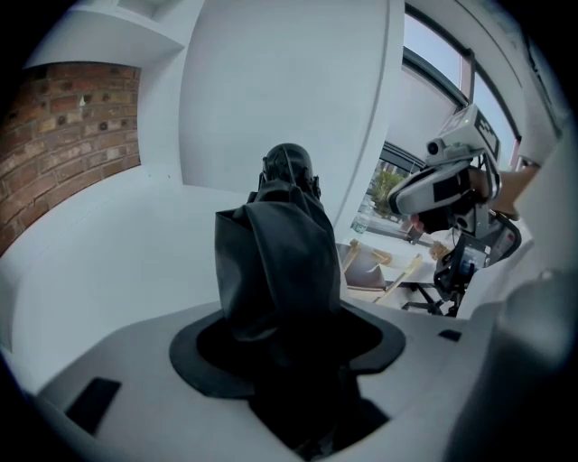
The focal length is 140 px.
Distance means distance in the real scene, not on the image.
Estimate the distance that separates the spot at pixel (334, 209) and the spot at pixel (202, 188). About 27.4 inches
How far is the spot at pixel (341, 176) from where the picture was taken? About 27.1 inches
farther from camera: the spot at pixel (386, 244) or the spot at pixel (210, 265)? The spot at pixel (386, 244)
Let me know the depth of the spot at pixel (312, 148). About 24.5 inches
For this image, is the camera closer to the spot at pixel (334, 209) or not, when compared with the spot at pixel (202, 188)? No
